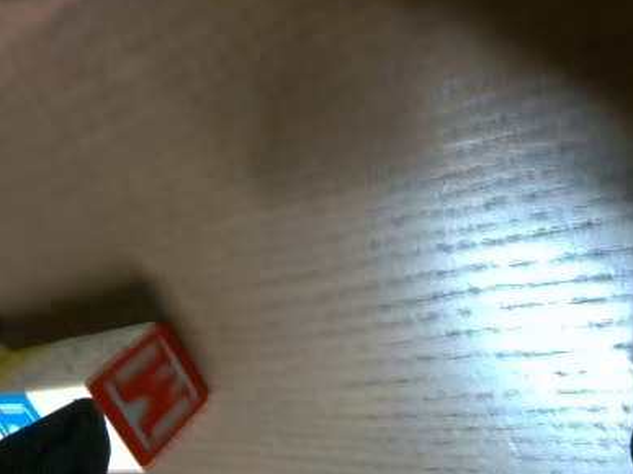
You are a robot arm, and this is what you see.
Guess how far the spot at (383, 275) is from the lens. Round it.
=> About 12cm
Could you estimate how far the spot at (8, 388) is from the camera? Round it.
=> About 16cm
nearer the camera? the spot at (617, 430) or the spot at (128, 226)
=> The spot at (617, 430)
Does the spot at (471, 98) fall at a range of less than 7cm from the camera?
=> No
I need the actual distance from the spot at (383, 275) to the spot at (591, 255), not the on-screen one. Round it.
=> About 4cm
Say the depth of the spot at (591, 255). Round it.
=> About 9cm
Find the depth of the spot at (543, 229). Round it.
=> About 10cm
